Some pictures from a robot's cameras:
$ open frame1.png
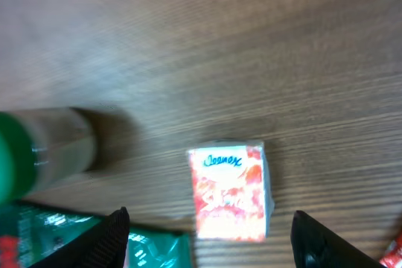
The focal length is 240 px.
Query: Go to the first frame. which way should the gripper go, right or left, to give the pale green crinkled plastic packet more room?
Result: Right
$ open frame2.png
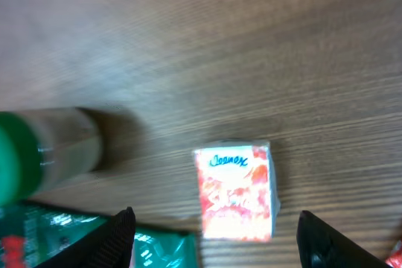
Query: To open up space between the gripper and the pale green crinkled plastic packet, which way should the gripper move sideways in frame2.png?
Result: Right
